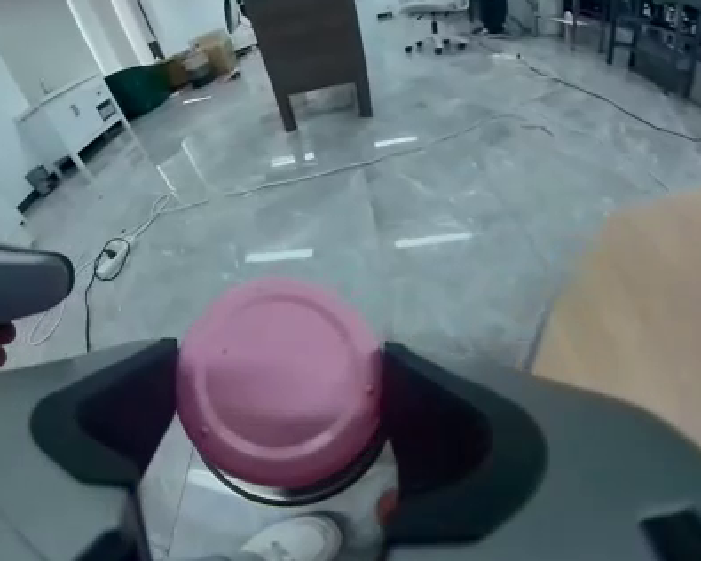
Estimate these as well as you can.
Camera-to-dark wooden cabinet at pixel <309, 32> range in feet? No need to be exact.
3 ft
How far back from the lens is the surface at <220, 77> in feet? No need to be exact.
8 ft
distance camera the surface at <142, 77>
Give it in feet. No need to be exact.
6 ft
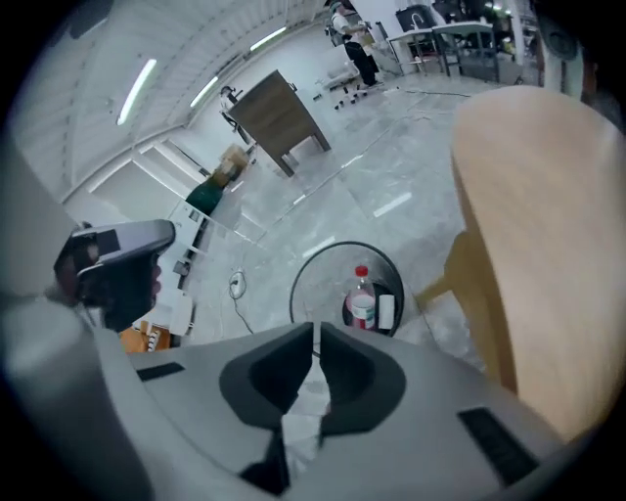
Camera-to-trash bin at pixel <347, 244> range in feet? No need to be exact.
2 ft
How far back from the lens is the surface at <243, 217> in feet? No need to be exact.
5 ft
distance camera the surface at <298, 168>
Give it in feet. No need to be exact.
4 ft
